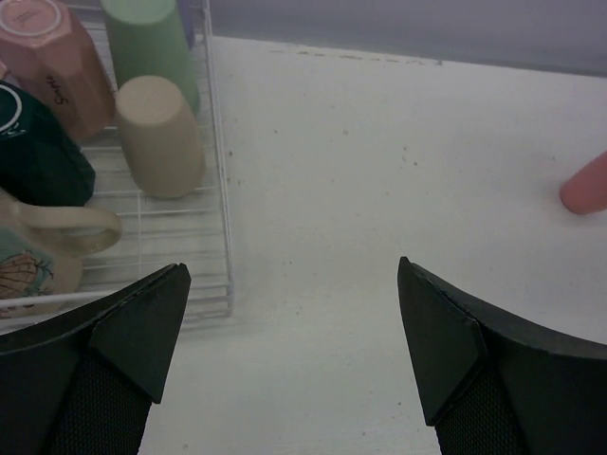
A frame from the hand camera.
Input: Measure the gap from the fingertips to the dark green mug. Report lengths in inches. Roughly is fine. Reply in plain English.
Output: approx 10 in
Input: How far apart are the jaw tips and the dish rack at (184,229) in inches? Roughly is fine. Reply in plain English.
Output: I estimate 12 in.
Input: On which side, left or right, of the fingers is the pink cup at (47,49)? Reply in plain English.
Output: For the pink cup at (47,49), it's left.
Input: How far from the tips of my gripper is the beige tumbler at (158,135) in inches? Roughly is fine. Reply in plain English.
Output: The gap is 9 in.
Input: Estimate how much forward motion is left before the fingertips draw level with the pink cup at (47,49). Report lengths in inches. Roughly is fine. Reply in plain English.
Output: 9 in from the fingertips.
